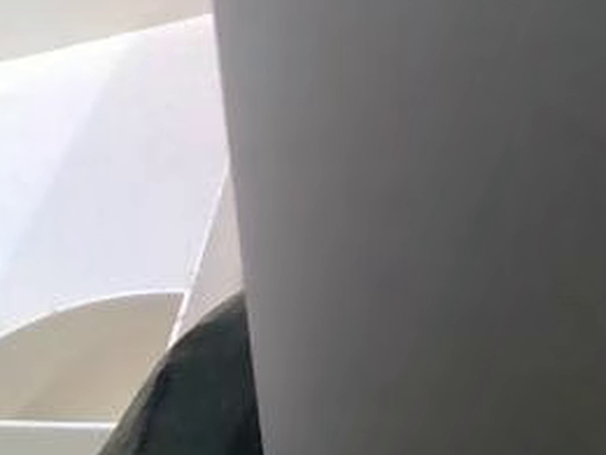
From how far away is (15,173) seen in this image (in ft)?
0.741

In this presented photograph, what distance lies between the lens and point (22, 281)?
18.8 cm

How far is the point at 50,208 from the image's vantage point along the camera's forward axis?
212mm

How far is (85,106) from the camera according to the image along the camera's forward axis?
25.1 centimetres

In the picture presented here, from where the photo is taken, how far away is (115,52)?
27.5 cm

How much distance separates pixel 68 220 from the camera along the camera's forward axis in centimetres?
20.8
